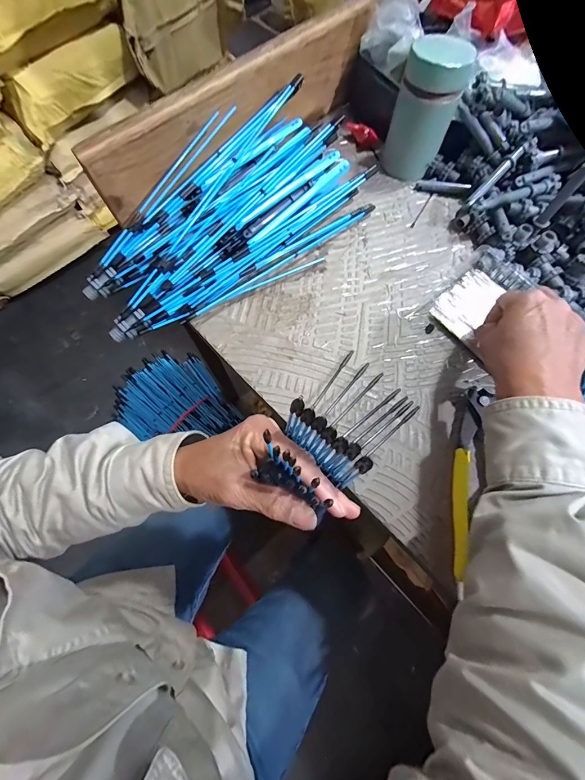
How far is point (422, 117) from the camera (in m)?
0.358
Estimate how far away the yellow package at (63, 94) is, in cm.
94.7
